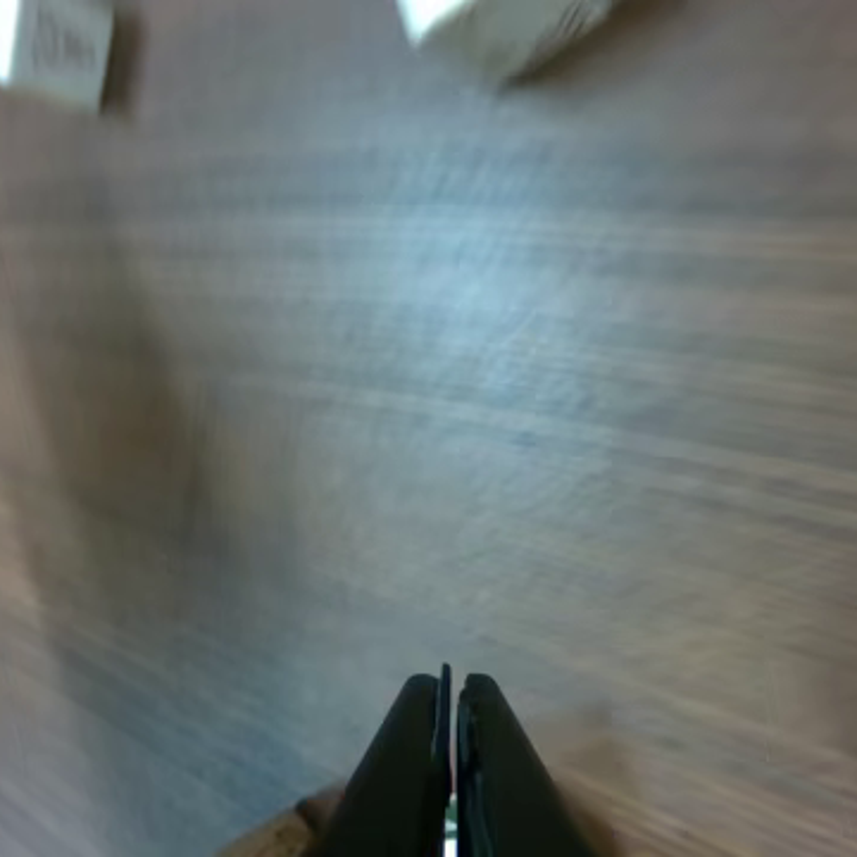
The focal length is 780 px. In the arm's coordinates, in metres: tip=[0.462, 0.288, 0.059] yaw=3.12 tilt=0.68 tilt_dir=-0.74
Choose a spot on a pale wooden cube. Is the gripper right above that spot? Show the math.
Pale wooden cube: pixel (34, 39)
Going straight down, the gripper lands at: (630, 604)
Error right in the image ~ -0.169 m
Error up in the image ~ 0.146 m
Image right, in the arm's axes = (cos(yaw), sin(yaw)) = (cos(3.12), sin(3.12)) = (-1.000, 0.022)
Image up, in the arm's axes = (-sin(yaw), cos(yaw)) = (-0.022, -1.000)
Move = error right * image right + error up * image up = -0.169 * (-1.000, 0.022) + 0.146 * (-0.022, -1.000) = (0.166, -0.150) m
Goal = tip + move = (0.462, 0.288) + (0.166, -0.150) = (0.628, 0.138) m
Distance to move = sqrt(0.166**2 + (-0.150)**2) = 0.224 m
Lined up (within 0.02 m)? 0.224 >= 0.02, so no
